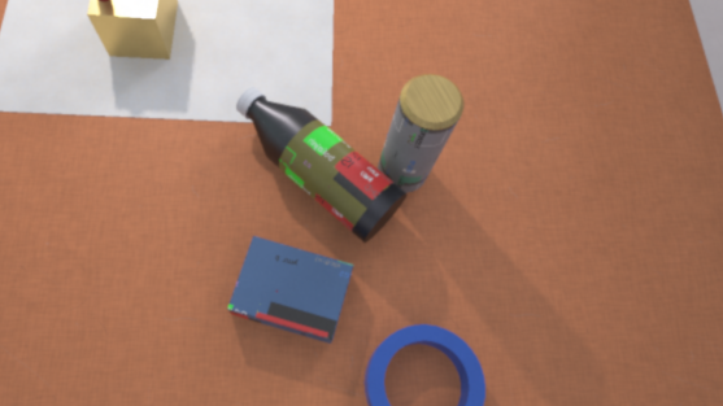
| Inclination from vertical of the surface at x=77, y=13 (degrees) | 90° |
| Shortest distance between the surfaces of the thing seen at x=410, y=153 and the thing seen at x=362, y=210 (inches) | 0.3 inches |
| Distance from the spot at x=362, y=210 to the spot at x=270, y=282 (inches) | 4.2 inches |
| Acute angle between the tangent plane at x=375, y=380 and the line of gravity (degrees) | 89° |
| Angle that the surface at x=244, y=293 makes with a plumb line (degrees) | 90° |
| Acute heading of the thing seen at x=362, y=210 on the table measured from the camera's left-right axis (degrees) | 41° |
